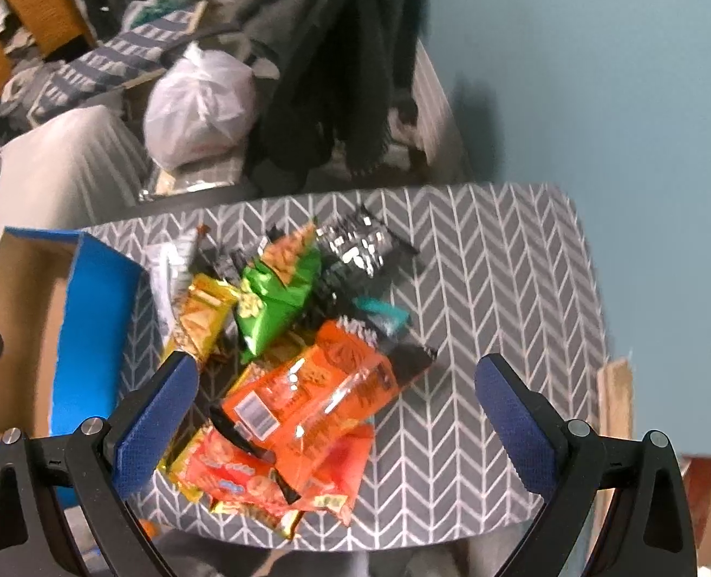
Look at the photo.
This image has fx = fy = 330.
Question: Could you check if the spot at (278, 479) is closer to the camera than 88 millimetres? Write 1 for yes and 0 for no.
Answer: 0

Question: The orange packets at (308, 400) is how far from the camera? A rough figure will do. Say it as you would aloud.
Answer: Two hundred eleven millimetres.

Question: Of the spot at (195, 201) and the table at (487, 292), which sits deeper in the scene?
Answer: The spot at (195, 201).

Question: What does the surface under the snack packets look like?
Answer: It is a grey surface with a white zigzag, herringbone-like pattern.

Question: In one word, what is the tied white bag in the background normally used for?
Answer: Carrying

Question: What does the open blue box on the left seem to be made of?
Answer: Cardboard

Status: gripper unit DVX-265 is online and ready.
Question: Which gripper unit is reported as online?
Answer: The gripper unit reported as online is DVX-265.

